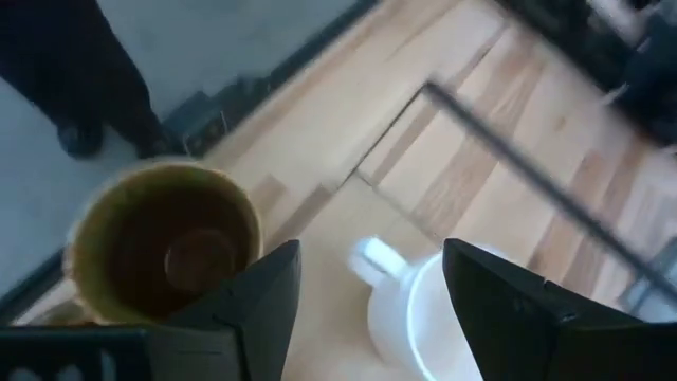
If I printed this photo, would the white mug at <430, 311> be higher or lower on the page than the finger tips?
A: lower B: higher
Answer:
A
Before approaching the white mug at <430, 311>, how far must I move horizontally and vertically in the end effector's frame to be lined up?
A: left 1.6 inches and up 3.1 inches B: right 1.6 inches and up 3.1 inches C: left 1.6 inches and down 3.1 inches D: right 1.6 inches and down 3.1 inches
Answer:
D
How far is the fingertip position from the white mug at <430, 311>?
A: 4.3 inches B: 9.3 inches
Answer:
A
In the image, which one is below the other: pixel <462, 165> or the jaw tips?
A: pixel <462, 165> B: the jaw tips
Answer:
B
